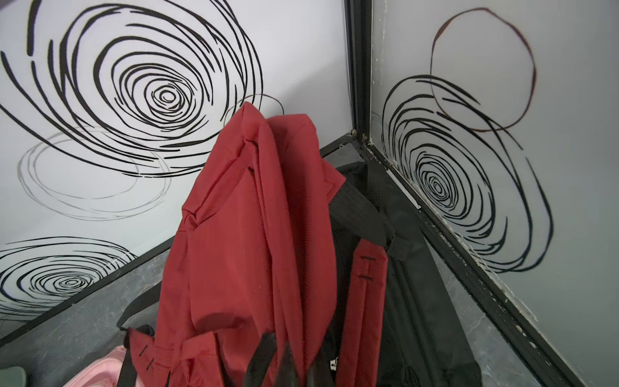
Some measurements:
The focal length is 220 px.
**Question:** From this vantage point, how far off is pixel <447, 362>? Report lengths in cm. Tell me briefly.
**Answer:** The distance between the lens and pixel <447, 362> is 25.1 cm.

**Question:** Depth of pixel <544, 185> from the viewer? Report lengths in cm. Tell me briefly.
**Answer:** The z-distance from the camera to pixel <544, 185> is 20.4 cm.

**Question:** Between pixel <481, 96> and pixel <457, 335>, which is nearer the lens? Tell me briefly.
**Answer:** From the camera's viewpoint, the closer of pixel <457, 335> and pixel <481, 96> is pixel <481, 96>.

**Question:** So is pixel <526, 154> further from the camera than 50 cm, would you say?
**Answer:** nope

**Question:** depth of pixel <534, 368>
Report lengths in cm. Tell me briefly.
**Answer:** The distance between the lens and pixel <534, 368> is 26.5 cm.

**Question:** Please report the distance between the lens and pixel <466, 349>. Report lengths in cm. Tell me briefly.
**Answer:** The estimated depth of pixel <466, 349> from the camera is 25.4 cm.

